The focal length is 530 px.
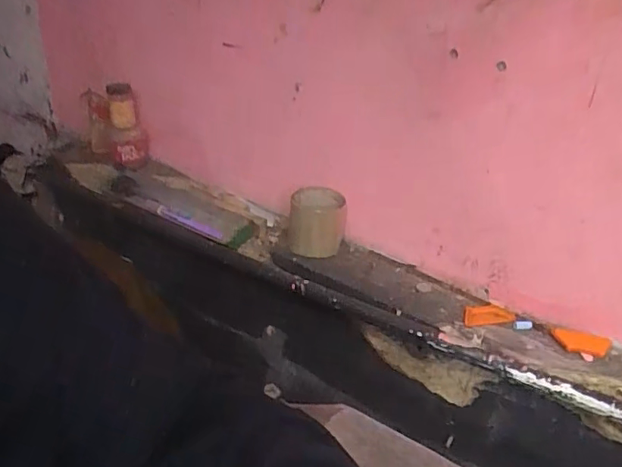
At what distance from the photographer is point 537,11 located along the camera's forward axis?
23.97 inches

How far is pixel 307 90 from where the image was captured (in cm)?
92.0

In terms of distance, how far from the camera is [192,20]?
1.01 metres

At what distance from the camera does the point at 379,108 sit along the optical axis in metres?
0.87

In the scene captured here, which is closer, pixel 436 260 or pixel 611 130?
pixel 611 130

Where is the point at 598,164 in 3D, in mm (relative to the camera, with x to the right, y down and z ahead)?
(348, -83, 638)

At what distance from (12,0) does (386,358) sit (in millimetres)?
1277

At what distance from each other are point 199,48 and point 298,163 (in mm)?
299

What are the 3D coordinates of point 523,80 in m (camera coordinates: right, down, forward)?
(0.269, -0.193, 0.667)

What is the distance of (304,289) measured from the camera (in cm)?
83.2

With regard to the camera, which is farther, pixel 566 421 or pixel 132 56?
pixel 132 56

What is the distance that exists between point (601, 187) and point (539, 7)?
0.23 metres

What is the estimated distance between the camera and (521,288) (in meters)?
0.76

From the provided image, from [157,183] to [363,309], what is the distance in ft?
1.96

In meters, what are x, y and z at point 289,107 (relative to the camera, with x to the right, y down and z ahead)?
(-0.040, -0.235, 0.987)

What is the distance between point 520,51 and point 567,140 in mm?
124

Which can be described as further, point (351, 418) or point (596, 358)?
point (596, 358)

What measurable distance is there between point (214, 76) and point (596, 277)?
30.90 inches

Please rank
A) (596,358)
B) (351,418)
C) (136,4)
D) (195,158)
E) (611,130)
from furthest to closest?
(195,158) > (136,4) > (596,358) > (611,130) > (351,418)

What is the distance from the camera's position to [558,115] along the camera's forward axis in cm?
65.0

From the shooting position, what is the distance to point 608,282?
0.68 m

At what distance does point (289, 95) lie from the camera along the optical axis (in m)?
0.95

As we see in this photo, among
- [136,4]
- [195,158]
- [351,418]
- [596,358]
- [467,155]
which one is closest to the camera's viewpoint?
[351,418]
